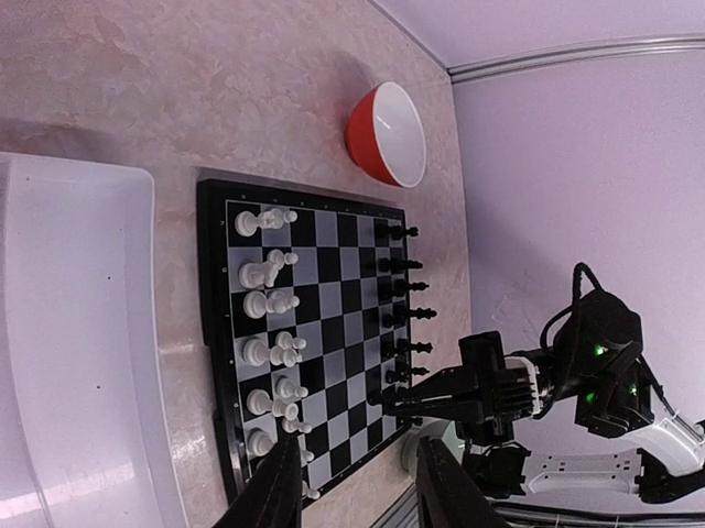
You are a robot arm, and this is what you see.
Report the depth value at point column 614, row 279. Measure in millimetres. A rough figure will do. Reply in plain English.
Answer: From where the picture was taken, point column 614, row 279 is about 641 millimetres away.
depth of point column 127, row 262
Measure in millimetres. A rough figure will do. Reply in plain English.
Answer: The camera's distance to point column 127, row 262 comes out to 206 millimetres.
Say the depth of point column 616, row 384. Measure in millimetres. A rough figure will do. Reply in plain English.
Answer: From the lens, point column 616, row 384 is about 270 millimetres away.
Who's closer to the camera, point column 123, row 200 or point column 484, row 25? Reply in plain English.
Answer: Checking point column 123, row 200 against point column 484, row 25, the one with less depth is point column 123, row 200.
